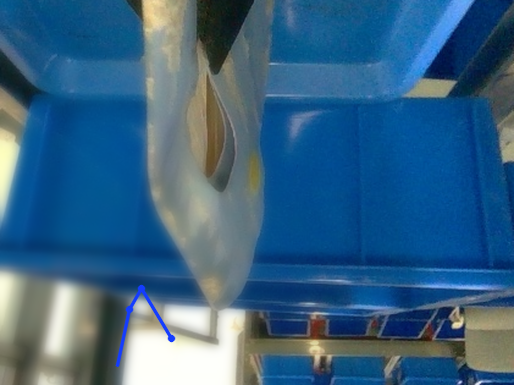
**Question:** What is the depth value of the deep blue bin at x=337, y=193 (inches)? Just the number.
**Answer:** 16.2

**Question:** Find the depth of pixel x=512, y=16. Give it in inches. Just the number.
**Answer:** 14.8

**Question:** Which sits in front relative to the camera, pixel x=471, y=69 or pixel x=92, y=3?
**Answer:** pixel x=92, y=3

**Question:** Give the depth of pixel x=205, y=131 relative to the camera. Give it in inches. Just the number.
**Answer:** 4.5

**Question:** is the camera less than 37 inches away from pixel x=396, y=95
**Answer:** Yes

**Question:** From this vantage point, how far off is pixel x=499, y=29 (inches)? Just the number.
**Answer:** 15.6

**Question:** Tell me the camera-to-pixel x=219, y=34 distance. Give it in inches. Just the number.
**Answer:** 3.1

